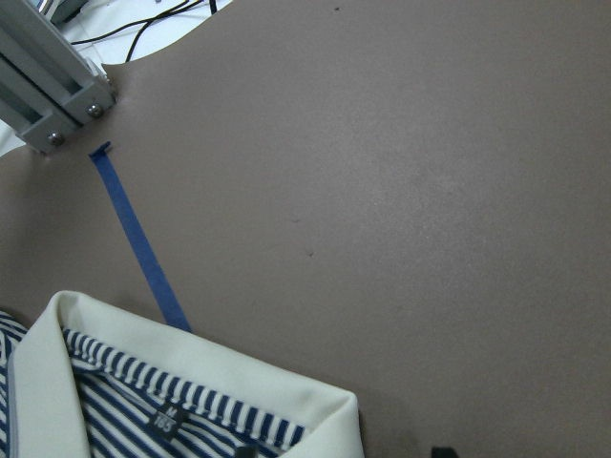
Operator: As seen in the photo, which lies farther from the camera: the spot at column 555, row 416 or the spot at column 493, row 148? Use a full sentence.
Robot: Looking at the spot at column 555, row 416 and the spot at column 493, row 148, the one further back is the spot at column 493, row 148.
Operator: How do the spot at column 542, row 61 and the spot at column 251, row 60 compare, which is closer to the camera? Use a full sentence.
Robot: Between the spot at column 542, row 61 and the spot at column 251, row 60, the one more in the foreground is the spot at column 542, row 61.
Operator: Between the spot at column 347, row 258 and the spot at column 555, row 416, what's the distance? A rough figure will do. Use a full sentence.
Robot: The spot at column 555, row 416 lies at a distance from the spot at column 347, row 258 of about 10 cm.
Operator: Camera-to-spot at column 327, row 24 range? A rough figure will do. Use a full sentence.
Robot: The spot at column 327, row 24 sits 29 cm from the camera.
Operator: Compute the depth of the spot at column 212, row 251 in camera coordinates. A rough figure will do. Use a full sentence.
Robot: The camera depth at the spot at column 212, row 251 is 24 cm.
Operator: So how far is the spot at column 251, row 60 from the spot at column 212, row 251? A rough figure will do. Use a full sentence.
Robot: The spot at column 251, row 60 and the spot at column 212, row 251 are 14 cm apart.
